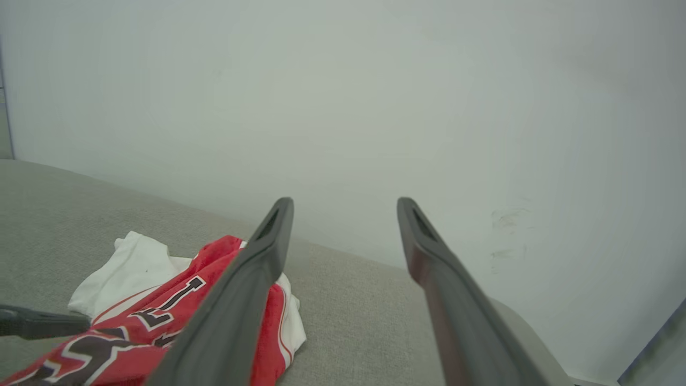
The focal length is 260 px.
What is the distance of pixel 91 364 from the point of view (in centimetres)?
13.3

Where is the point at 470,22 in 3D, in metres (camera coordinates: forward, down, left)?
(0.501, -0.329, -0.252)

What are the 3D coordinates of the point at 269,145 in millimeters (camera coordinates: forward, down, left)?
(613, -107, 170)

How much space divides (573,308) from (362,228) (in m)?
0.58

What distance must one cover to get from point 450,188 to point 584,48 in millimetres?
374

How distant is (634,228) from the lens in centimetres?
57.3

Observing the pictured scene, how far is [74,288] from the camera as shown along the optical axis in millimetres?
258

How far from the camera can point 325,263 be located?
1.408 feet

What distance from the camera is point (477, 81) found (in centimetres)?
52.9

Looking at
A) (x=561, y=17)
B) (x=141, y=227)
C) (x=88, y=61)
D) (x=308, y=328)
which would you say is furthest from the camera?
(x=88, y=61)

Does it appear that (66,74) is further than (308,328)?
Yes

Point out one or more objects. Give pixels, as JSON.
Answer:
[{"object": "garment", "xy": [211, 263]}]

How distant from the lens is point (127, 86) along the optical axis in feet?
2.02

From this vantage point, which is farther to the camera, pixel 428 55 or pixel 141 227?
pixel 428 55

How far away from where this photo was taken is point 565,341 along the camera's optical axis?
2.216 feet

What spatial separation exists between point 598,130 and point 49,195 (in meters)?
1.03

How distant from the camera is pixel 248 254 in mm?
82

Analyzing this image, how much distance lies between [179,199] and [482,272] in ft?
2.61
